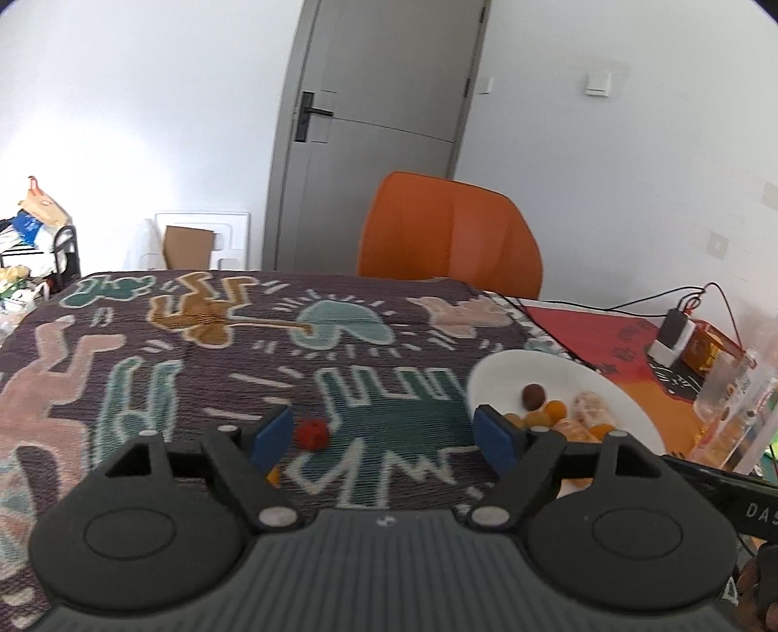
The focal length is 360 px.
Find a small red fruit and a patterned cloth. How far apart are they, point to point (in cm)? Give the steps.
Small red fruit: pixel (312, 434), depth ≈ 24.1 cm
Patterned cloth: pixel (195, 370), depth ≈ 28.6 cm
Gap in the image plane ≈ 12.2 cm
Depth gap = 28.6 - 24.1 = 4.5 cm
Total distance = sqrt(gap in the image plane^2 + depth gap^2) = sqrt(12.2^2 + 4.5^2) = 13.0 cm
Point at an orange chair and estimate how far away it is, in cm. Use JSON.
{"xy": [450, 234], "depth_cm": 84.4}
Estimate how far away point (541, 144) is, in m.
1.13
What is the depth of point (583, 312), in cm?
65.7
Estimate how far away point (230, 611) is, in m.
0.04
